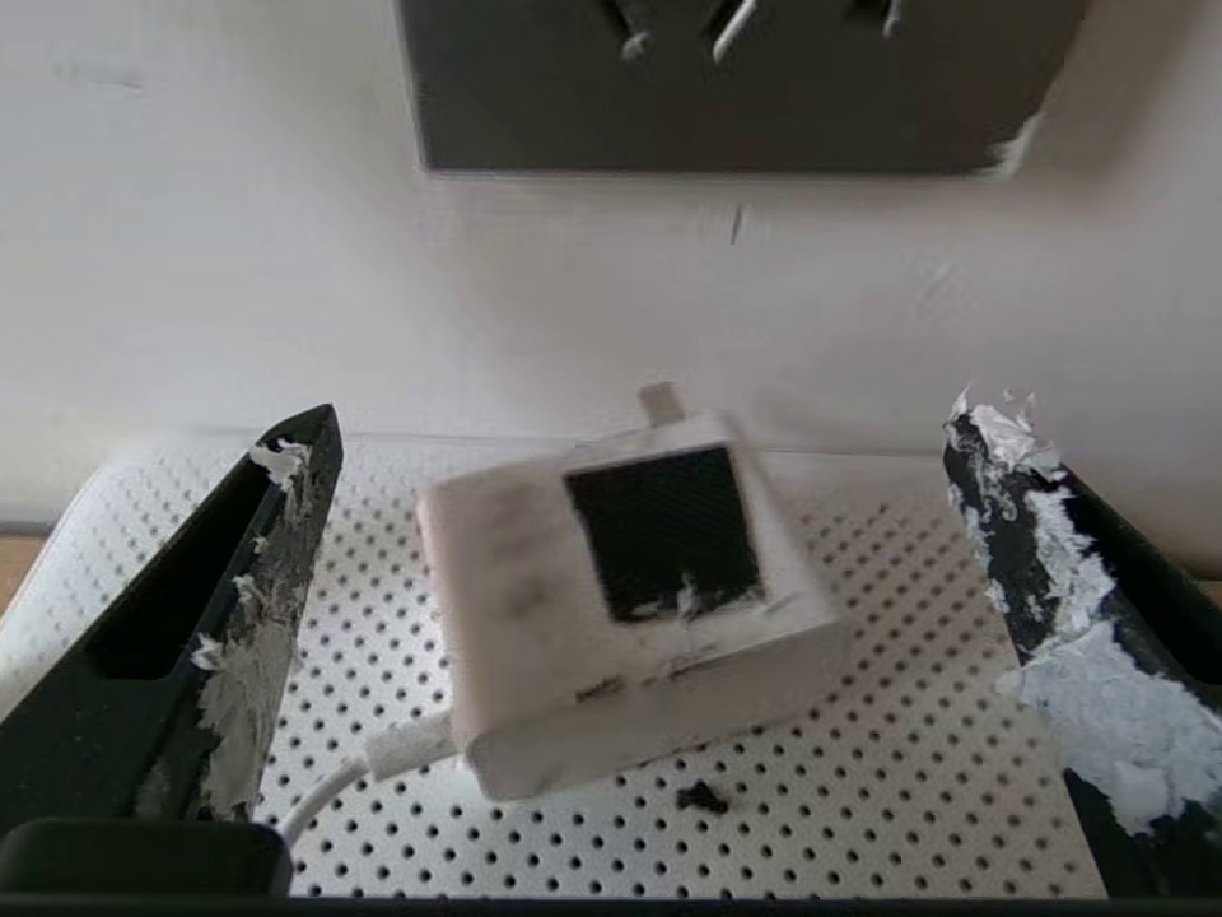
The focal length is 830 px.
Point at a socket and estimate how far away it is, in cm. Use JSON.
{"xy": [728, 89], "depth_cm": 11.8}
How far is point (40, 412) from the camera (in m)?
0.19
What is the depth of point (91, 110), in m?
0.13
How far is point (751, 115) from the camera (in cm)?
12.2
